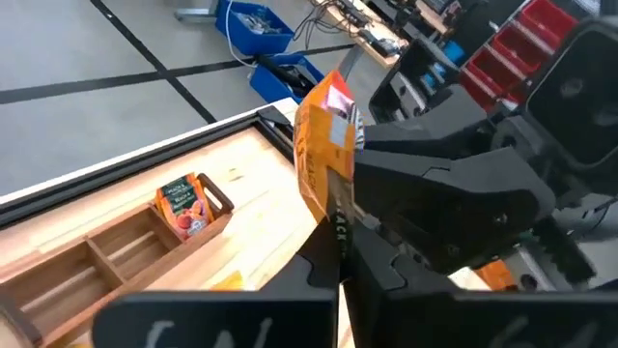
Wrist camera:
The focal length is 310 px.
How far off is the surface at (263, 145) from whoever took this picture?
approx. 64.3 cm
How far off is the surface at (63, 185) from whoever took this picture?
approx. 38.0 cm
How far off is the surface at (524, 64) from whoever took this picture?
approx. 344.4 cm
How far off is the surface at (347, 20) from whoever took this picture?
approx. 175.1 cm
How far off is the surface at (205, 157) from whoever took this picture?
approx. 54.7 cm
